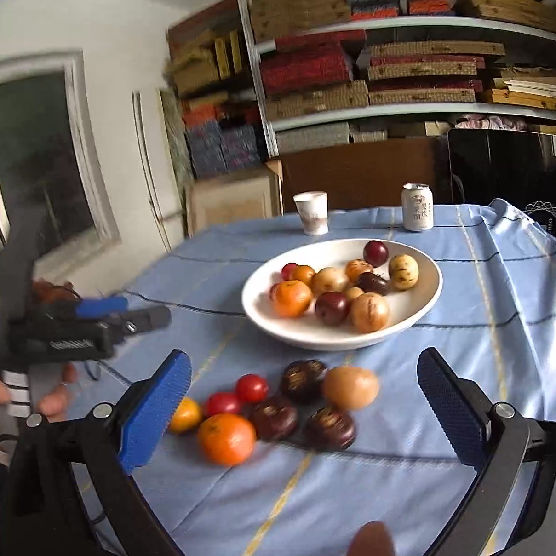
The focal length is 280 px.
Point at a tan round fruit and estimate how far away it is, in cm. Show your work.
Position in the image: (401, 268)
Endpoints: (400, 254), (407, 289)
Apparent span = sqrt((407 - 400)^2 + (289 - 254)^2) = 36 px
Real span: about 4.4 cm
Distance from the camera = focal length * real span / apparent span = 280 * 4.4 / 36 = 34.2 cm
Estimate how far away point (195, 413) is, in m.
0.218
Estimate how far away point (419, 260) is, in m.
0.376
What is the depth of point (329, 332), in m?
0.309
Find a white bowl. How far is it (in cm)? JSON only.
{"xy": [256, 289], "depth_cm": 38.9}
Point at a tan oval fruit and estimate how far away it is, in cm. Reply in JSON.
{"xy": [350, 388], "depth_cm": 20.4}
